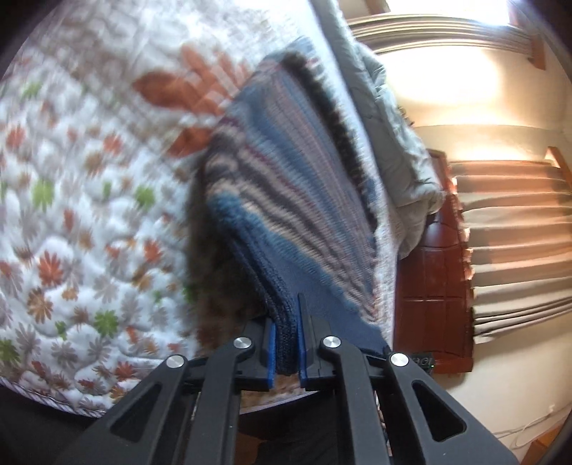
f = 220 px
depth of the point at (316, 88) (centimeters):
27
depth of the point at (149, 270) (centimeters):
9
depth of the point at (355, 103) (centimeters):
82
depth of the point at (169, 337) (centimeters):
9
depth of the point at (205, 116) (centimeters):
12
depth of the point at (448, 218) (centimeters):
128
